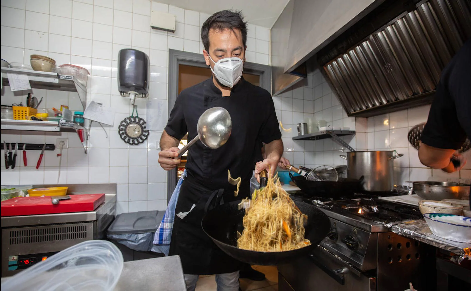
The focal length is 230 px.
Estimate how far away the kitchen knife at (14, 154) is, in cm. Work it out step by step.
Opposite edges: (16, 143), (12, 169)
Real size across the view ≈ 25.5 cm
Size in pixels = √((16 − 12)² + (169 − 143)²) = 26 px
Distance from the camera = focal length × real size ÷ size in pixels = 230 × 25.5 ÷ 26 = 225.6 cm
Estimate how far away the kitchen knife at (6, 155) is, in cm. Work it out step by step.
Opposite edges: (4, 140), (7, 169)
Real size across the view ≈ 27.5 cm
Size in pixels = √((7 − 4)² + (169 − 140)²) = 29 px
Distance from the camera = focal length × real size ÷ size in pixels = 230 × 27.5 ÷ 29 = 218.1 cm
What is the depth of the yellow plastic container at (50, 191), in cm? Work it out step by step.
Opposite edges: (27, 192), (67, 191)
Real size across the view ≈ 36.3 cm
Size in pixels = √((67 − 27)² + (192 − 191)²) = 40 px
Distance from the camera = focal length × real size ÷ size in pixels = 230 × 36.3 ÷ 40 = 208.7 cm
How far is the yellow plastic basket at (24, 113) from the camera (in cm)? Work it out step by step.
Opposite edges: (12, 112), (37, 112)
Real size across the view ≈ 21.8 cm
Size in pixels = 37 − 12 = 25 px
Distance from the camera = focal length × real size ÷ size in pixels = 230 × 21.8 ÷ 25 = 200.6 cm
